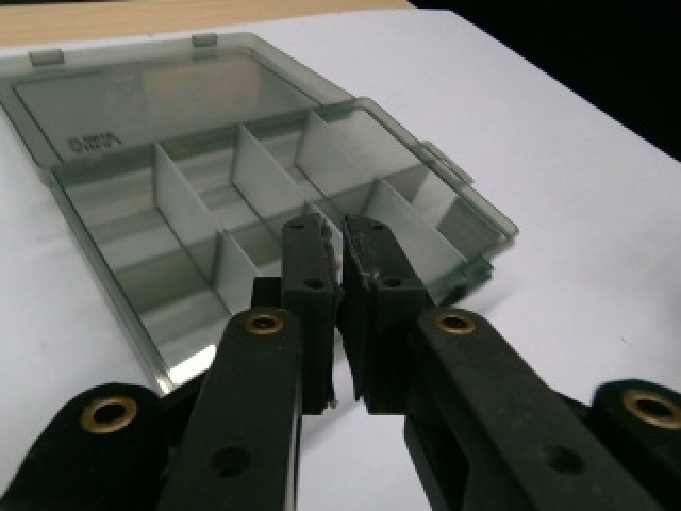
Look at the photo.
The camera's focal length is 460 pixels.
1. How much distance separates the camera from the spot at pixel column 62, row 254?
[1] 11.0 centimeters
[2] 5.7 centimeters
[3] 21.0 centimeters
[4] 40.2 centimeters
3
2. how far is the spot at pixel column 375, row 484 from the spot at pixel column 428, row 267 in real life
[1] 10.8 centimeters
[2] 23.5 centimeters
1
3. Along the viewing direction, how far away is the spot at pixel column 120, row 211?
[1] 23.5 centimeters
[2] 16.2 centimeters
1
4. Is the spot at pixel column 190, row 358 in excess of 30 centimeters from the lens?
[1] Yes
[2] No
2
